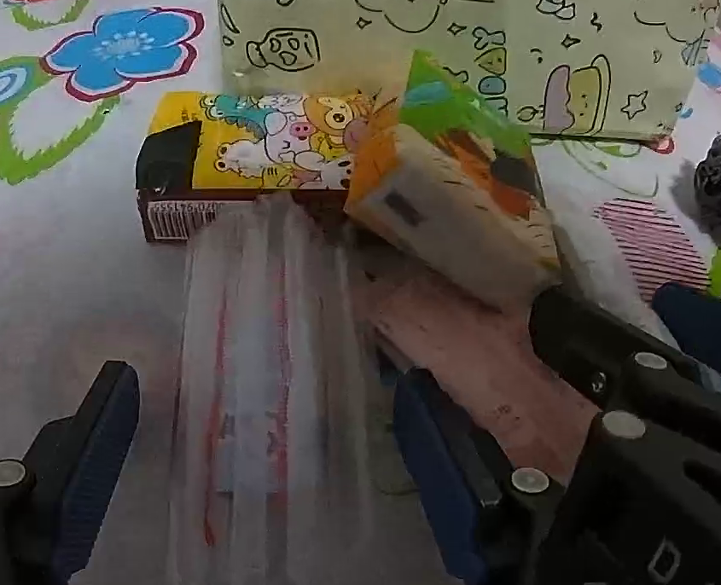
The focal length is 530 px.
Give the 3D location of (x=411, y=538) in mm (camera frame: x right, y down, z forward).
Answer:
(14, 56, 111)

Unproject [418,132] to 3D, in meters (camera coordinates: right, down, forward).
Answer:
(0.015, -0.038, 0.122)

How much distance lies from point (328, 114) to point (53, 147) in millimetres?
111

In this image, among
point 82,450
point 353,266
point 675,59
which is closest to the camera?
point 82,450

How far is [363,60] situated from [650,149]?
5.82 inches

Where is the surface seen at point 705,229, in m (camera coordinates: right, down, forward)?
(0.147, -0.021, 0.186)

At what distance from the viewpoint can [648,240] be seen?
7.00 inches

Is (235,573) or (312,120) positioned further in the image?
(312,120)

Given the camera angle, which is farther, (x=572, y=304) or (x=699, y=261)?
(x=699, y=261)

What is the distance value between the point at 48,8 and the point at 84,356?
0.26 meters

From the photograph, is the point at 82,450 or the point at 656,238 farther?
the point at 656,238

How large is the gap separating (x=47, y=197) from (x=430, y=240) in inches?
5.15

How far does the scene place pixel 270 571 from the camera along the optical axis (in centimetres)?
8.9

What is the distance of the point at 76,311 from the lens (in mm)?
134

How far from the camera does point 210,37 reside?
0.759 feet

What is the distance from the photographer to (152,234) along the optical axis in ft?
0.48

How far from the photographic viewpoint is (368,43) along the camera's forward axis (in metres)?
0.15

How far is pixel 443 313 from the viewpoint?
0.440 ft

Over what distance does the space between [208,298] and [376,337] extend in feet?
0.14

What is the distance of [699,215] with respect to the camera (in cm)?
19.1

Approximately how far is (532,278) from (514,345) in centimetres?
1.8

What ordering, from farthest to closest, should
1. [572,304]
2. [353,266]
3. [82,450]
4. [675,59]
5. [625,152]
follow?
[625,152]
[675,59]
[353,266]
[572,304]
[82,450]

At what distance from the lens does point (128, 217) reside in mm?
157
